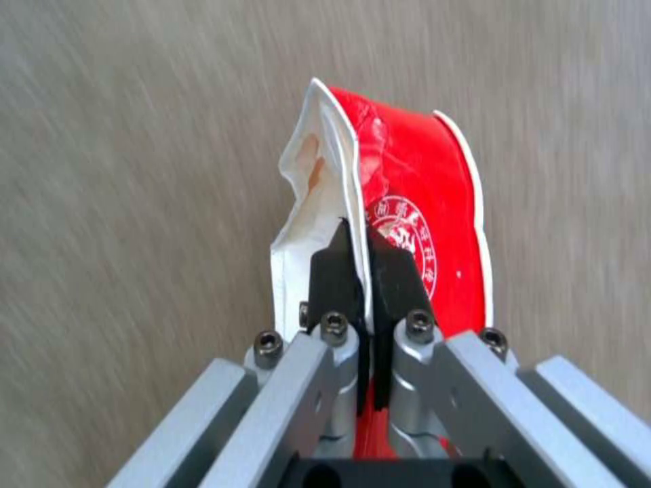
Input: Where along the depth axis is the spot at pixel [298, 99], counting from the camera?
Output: 0.221 m.
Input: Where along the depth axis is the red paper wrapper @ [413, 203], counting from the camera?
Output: 0.144 m.
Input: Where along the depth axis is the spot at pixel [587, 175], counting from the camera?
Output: 0.220 m.
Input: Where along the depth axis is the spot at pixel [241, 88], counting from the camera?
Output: 0.219 m.
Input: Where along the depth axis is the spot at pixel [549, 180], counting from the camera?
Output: 0.217 m.
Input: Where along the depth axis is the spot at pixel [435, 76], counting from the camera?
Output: 0.235 m.
